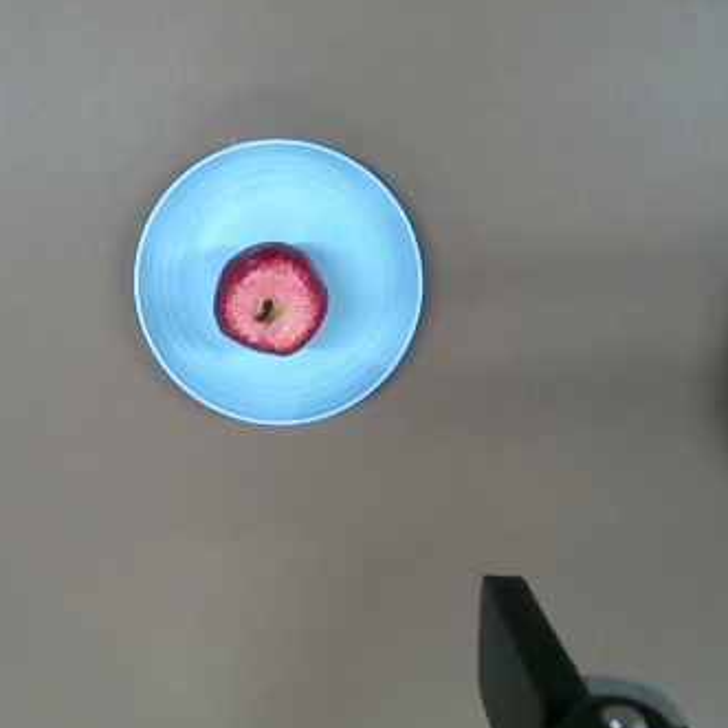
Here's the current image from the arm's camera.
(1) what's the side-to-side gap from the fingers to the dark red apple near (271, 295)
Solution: 0.003 meters to the right.
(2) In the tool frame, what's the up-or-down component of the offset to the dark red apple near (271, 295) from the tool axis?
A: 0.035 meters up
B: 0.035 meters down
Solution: A
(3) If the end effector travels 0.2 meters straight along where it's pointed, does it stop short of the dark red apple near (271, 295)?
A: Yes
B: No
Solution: A
